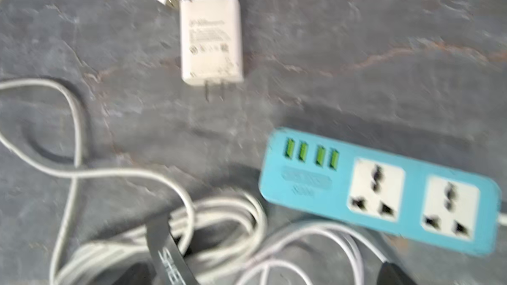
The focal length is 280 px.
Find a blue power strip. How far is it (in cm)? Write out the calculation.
Position in the image: (432, 204)
Endpoints: (264, 162), (497, 220)
Size in the image = sqrt((497 - 264)^2 + (220 - 162)^2) = 240 px
Physical size: about 15.7 cm
Distance = focal length * physical size / size in the image = 280 * 15.7 / 240 = 18.3 cm
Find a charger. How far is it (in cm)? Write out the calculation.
Position in the image: (209, 15)
Endpoints: (180, 42), (241, 38)
Size in the image = sqrt((241 - 180)^2 + (42 - 38)^2) = 61 px
Physical size: about 4.7 cm
Distance = focal length * physical size / size in the image = 280 * 4.7 / 61 = 21.6 cm
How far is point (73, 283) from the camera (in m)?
0.22
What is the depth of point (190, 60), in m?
0.22
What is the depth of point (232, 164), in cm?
23.0
